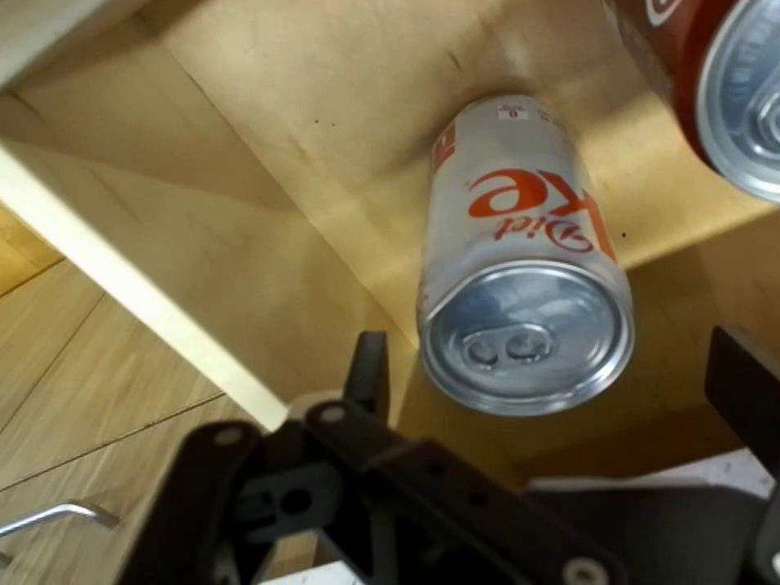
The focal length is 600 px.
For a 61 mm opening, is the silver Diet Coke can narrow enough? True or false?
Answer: true
